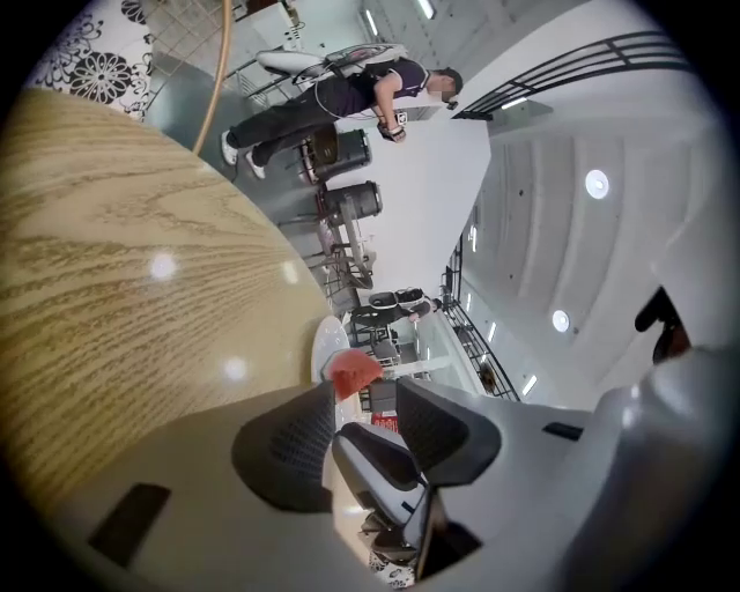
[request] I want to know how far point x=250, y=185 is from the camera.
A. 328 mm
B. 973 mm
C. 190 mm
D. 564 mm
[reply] B. 973 mm
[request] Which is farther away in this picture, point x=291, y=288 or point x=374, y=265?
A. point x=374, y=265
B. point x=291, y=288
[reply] A. point x=374, y=265
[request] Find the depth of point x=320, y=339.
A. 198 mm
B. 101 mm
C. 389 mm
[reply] A. 198 mm
